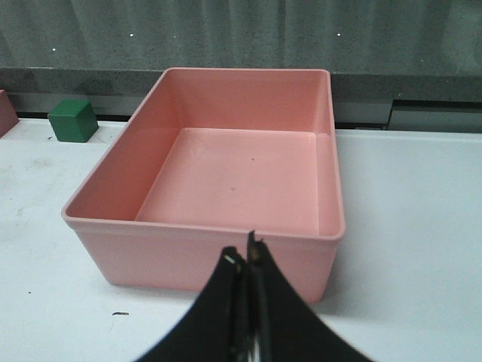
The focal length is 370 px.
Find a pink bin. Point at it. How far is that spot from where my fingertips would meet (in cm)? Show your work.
Where the fingertips would meet: at (248, 274), depth ≈ 11.7 cm
Pink bin: at (204, 257), depth ≈ 32.4 cm
Ahead = object depth - fingertip depth = 32.4 - 11.7 = 20.7 cm
Right of the fingertips ≈ -3.3 cm
Down from the fingertips ≈ 4.2 cm
Straight-line distance = √(ahead² + right² + down²) = √(20.7² + (-3.3)² + 4.2²) = 21.4 cm
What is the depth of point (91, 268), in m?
0.398
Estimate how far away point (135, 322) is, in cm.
34.8
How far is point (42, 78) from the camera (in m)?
0.608
